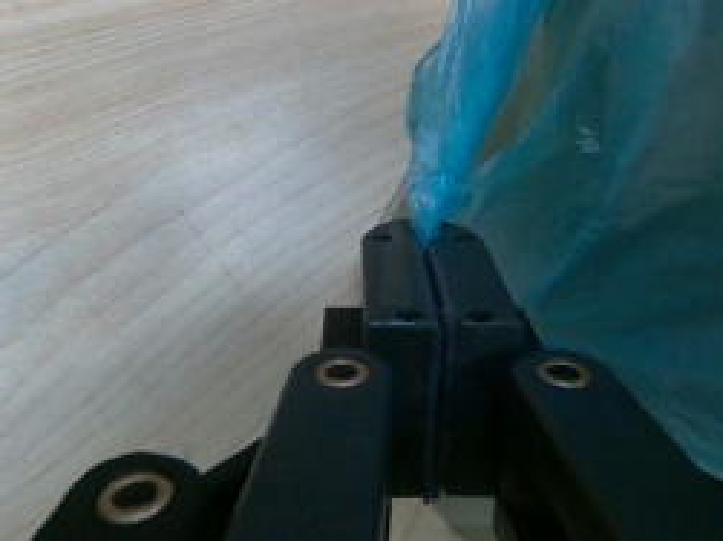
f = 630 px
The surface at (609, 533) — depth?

52 mm

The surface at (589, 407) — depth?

68 mm

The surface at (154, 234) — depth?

181 mm

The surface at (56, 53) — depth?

195 mm

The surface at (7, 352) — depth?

153 mm

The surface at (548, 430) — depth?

65 mm

